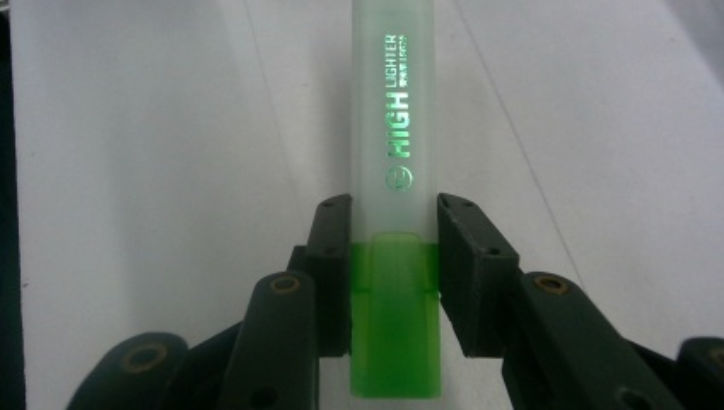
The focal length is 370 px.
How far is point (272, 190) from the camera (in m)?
0.146
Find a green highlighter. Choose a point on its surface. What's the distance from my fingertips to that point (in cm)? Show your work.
Where the fingertips would meet: at (390, 226), depth ≈ 11.2 cm
Green highlighter: at (395, 322), depth ≈ 7.9 cm
Forward = object depth − fingertip depth = 7.9 − 11.2 = -3.3 cm
Right of the fingertips ≈ -0.2 cm
Down from the fingertips ≈ 1.8 cm
Straight-line distance = √(forward² + right² + down²) = √((-3.3)² + (-0.2)² + 1.8²) = 3.8 cm
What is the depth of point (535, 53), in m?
0.158
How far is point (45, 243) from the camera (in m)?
0.143
